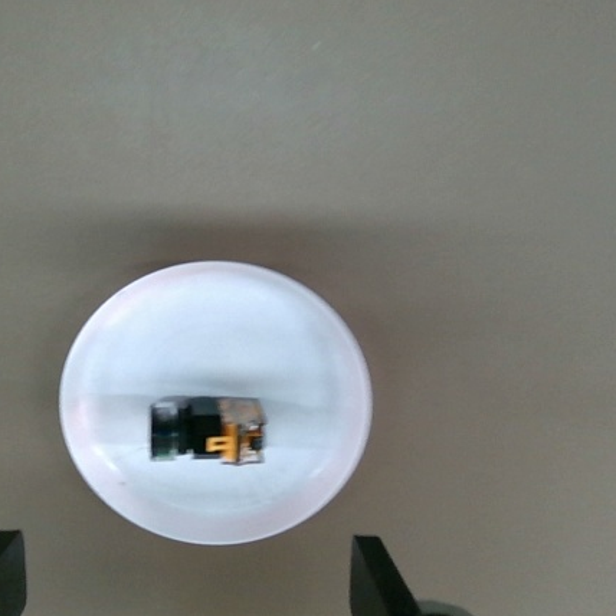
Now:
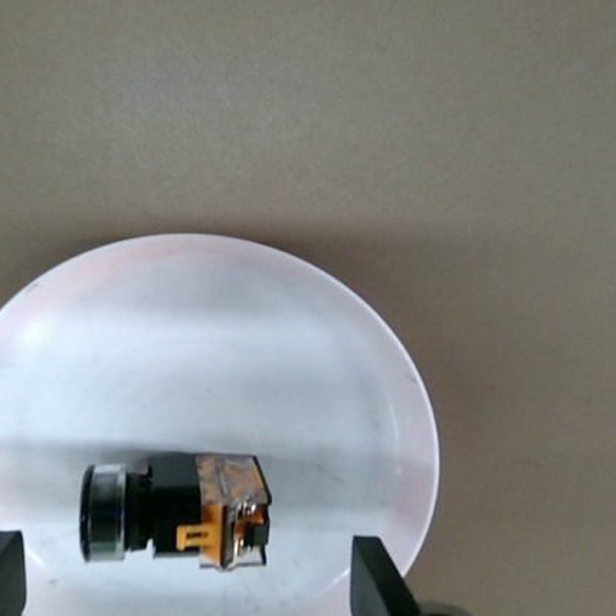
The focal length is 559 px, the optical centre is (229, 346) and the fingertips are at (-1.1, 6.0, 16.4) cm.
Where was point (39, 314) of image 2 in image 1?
[119, 310]
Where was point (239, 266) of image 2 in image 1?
[245, 279]
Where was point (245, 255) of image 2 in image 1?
[249, 273]
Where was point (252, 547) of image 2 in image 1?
[254, 451]
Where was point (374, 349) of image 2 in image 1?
[330, 331]
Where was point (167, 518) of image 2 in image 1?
[201, 433]
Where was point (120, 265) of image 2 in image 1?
[170, 279]
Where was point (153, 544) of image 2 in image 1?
[193, 451]
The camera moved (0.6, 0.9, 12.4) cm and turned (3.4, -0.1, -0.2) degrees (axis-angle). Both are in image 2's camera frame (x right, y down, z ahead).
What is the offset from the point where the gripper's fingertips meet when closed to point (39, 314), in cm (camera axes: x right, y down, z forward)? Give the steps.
Same point in image 1: (119, 310)
Lens distortion: small
Without the rotation = (119, 310) rotated by (-3.4, 0.1, 0.2) degrees = (120, 343)
Parallax in x = 120 - 39 = 81 px
Pixels from centre = 120 - 229 = -109 px
Depth = (focal length · move right - pixels from centre · move ahead) / parallax = (559 · 0.6 - (-109) · 12.4) / 81 = (335.4 - (-1351.6)) / 81 = 1687 / 81 = 20.8 cm
Right of the camera = (x - centre x) · depth / focal length = (39 - 229) · 20.8 / 559 = -7.1 cm
Down from the camera = (y - centre y) · depth / focal length = (314 - 346) · 20.8 / 559 = -1.2 cm
From the fingertips = (right, down, depth) - fingertips = (-7.1, -1.2, 20.8) - (-1.1, 6.0, 16.4) = (-6.0, -7.2, 4.4) cm
Would the fingertips close on that exact spot? no
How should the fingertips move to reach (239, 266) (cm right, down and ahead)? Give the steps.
Same point in image 1: (245, 279)
Lens distortion: small
Without the rotation = (245, 279) rotated by (-3.4, 0.1, 0.2) degrees = (246, 313)
Parallax in y = 313 - 266 = 47 px
Pixels from centre = 313 - 346 = -33 px
Depth = (focal length · move down - pixels from centre · move ahead) / parallax = (559 · 0.9 - (-33) · 12.4) / 47 = (503.1 - (-409.2)) / 47 = 912.3 / 47 = 19.4 cm
Right of the camera = (x - centre x) · depth / focal length = (239 - 229) · 19.4 / 559 = 0.3 cm
Down from the camera = (y - centre y) · depth / focal length = (266 - 346) · 19.4 / 559 = -2.8 cm
From the fingertips = (right, down, depth) - fingertips = (0.3, -2.8, 19.4) - (-1.1, 6.0, 16.4) = (1.4, -8.8, 3.0) cm
Would the fingertips close on that exact spot? no
